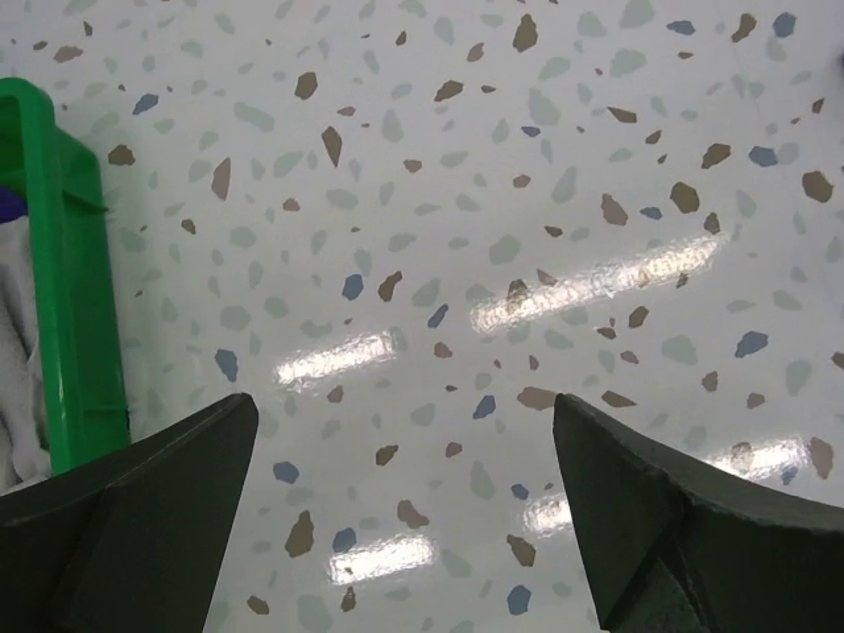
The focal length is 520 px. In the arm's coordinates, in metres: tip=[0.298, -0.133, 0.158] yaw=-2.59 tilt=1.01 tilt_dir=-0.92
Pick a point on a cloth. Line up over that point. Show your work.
Cloth: pixel (24, 458)
Going straight down, the gripper lands at: (449, 404)
Error right in the picture ~ -0.220 m
Error up in the picture ~ -0.030 m
Picture right, in the arm's axes = (cos(yaw), sin(yaw)) = (cos(-2.59), sin(-2.59)) = (-0.852, -0.524)
Picture up, in the arm's axes = (-sin(yaw), cos(yaw)) = (0.524, -0.852)
Move = error right * picture right + error up * picture up = -0.220 * (-0.852, -0.524) + (-0.030) * (0.524, -0.852) = (0.172, 0.141) m
Goal = tip + move = (0.298, -0.133) + (0.172, 0.141) = (0.470, 0.008) m
Distance to move = sqrt(0.172**2 + 0.141**2) = 0.222 m
Lined up before the move (within 0.02 m)? 0.222 >= 0.02, so no
